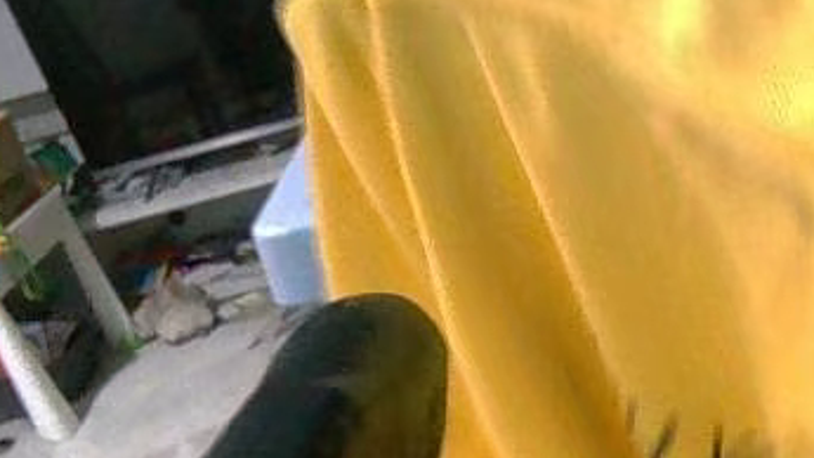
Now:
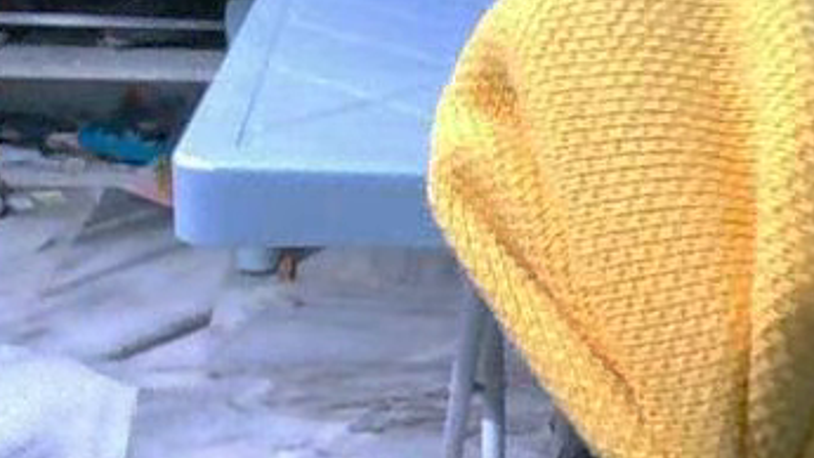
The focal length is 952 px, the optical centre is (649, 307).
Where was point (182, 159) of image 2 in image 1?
[261, 230]
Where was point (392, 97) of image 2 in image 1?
hidden
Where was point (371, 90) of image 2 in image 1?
hidden
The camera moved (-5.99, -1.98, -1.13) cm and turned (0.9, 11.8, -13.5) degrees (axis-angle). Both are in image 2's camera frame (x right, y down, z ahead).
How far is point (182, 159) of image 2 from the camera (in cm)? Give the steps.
Match in image 1: (261, 230)
Lens distortion: small
With the camera's turn undone = (261, 230) rotated by (-0.9, -11.8, 13.5) degrees = (42, 114)
Disparity in x = 42 - 182 = -140 px
Pixels from centre = 42 - 649 = -607 px
Depth = (focal length · move right - pixels from centre · move ahead) / disparity = (952 · (-5.99) - (-607) · (-1.13)) / (-140) = (-5702.48 - 685.91) / (-140) = -6388.39 / (-140) = 45.6 cm
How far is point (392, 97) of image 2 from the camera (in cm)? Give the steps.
Match in image 1: hidden, so can't triangulate
Depth ≈ 60.3 cm
